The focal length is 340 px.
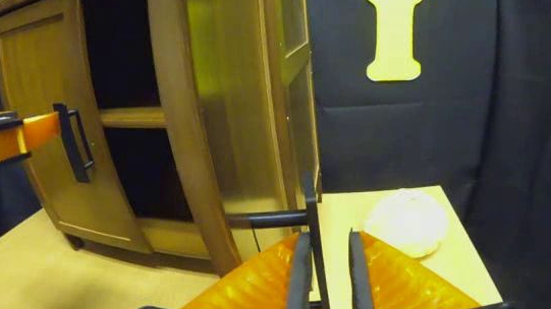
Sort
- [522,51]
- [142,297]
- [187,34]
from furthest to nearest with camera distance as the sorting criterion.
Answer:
[522,51]
[142,297]
[187,34]

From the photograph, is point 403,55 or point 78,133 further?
point 403,55

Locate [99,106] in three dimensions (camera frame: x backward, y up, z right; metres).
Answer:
(-0.477, 0.073, -0.292)

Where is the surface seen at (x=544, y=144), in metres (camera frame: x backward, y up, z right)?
(-0.717, -0.015, 0.772)

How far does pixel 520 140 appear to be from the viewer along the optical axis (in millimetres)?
815

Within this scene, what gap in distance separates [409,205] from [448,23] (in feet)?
2.202

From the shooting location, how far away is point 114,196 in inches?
20.31

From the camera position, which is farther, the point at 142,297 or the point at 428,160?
the point at 428,160

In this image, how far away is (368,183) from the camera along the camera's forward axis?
3.706 ft

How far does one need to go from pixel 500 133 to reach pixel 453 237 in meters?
0.559

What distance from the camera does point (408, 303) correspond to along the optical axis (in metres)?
0.083

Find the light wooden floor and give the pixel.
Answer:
(78, 296)

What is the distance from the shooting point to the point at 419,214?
0.571 m

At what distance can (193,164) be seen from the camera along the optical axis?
11.8 cm

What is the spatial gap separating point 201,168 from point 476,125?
44.85 inches

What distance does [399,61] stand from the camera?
35.41 inches

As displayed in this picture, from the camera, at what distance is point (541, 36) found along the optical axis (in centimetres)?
63.3

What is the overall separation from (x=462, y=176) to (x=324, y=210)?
648 millimetres
